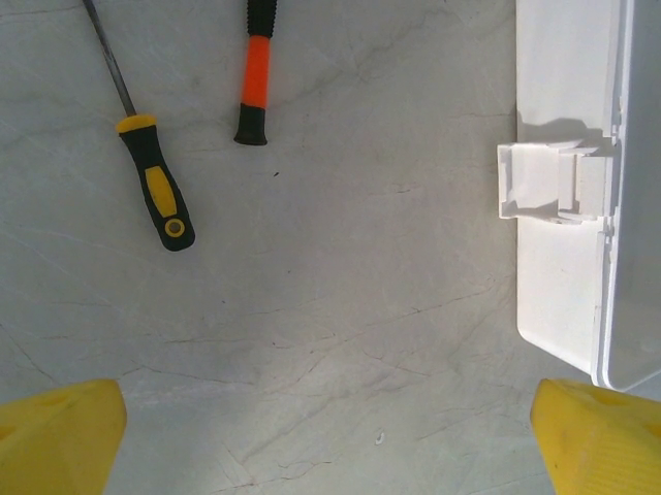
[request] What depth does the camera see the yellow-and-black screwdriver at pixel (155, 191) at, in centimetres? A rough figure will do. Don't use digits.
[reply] eighteen centimetres
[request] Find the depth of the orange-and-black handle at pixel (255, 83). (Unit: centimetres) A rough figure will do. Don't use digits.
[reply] nineteen centimetres
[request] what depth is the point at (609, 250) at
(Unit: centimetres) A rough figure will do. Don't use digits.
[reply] twenty-two centimetres
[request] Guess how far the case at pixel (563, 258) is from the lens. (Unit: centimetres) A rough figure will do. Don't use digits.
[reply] twenty-five centimetres
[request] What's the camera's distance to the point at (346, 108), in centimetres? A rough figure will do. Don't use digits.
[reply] twenty-two centimetres
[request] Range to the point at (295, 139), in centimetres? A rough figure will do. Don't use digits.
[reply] twenty-one centimetres
